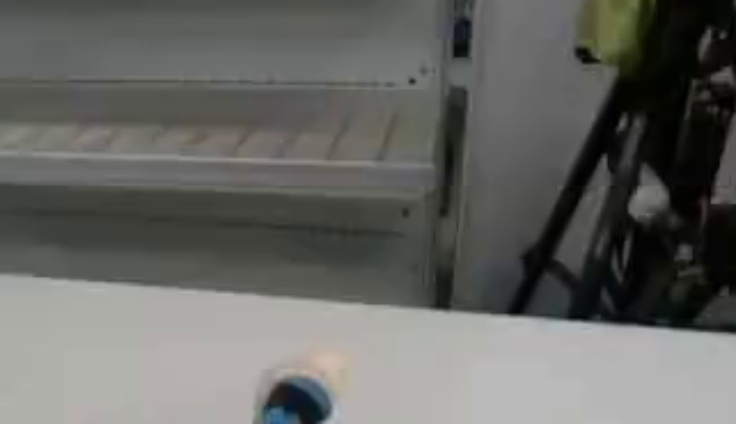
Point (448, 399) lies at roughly 32.2 centimeters from the camera.
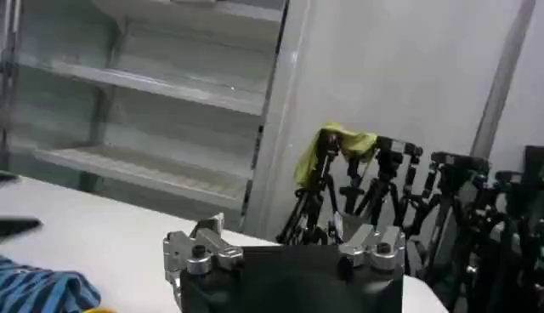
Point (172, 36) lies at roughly 143.4 centimeters from the camera.
